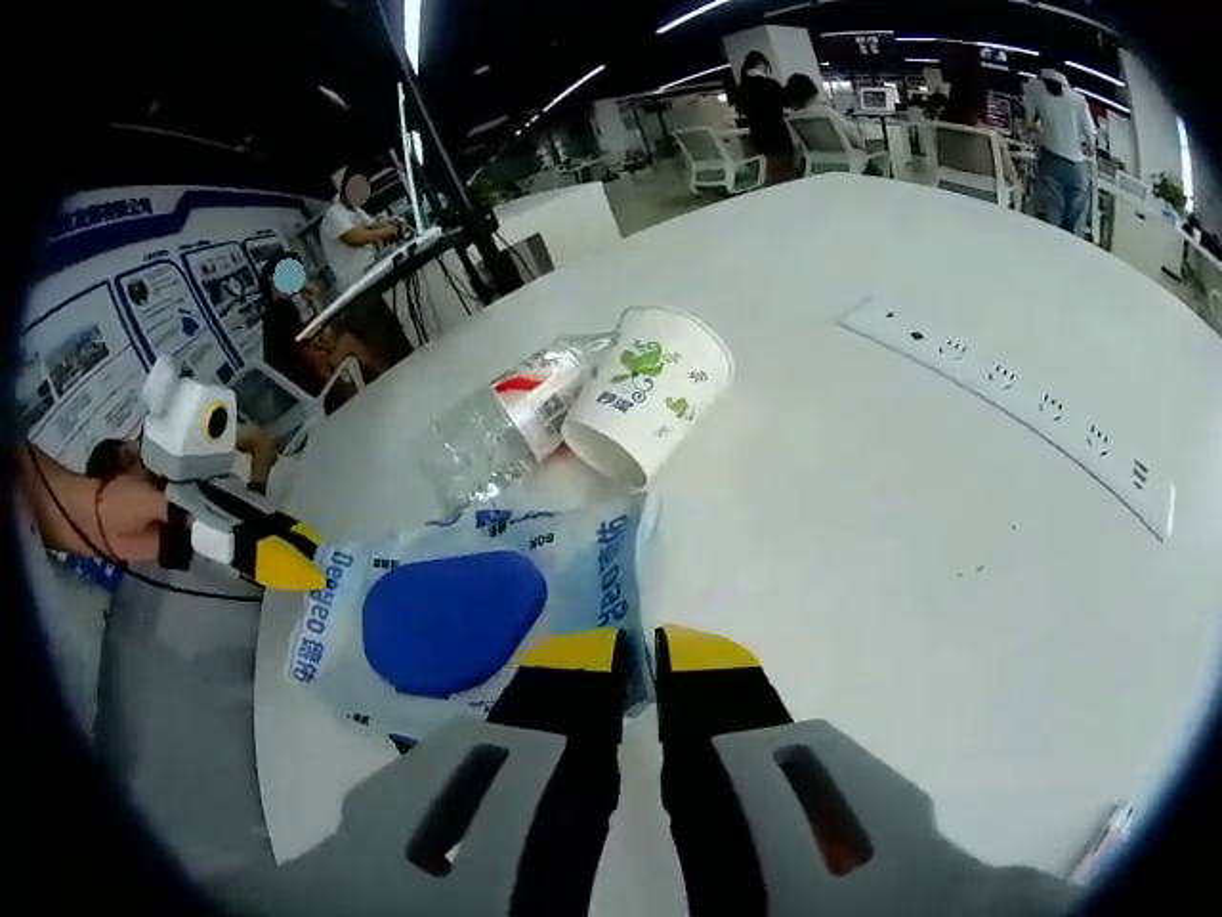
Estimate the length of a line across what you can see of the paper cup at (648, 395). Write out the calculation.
Actual span ≈ 5.7 cm
Opposite edges: (596, 366), (697, 422)
Span in the image = √((697 − 596)² + (422 − 366)²) = 115 px
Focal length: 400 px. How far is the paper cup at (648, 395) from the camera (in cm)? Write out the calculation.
Distance from the camera = focal length × actual span ÷ span in the image = 400 × 5.7 ÷ 115 = 19.8 cm
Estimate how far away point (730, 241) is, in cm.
45.3
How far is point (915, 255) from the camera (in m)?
0.31
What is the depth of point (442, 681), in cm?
12.9
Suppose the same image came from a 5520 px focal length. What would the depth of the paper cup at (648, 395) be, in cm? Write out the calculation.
Distance from the camera = focal length × actual span ÷ span in the image = 5520 × 5.7 ÷ 115 = 273.6 cm
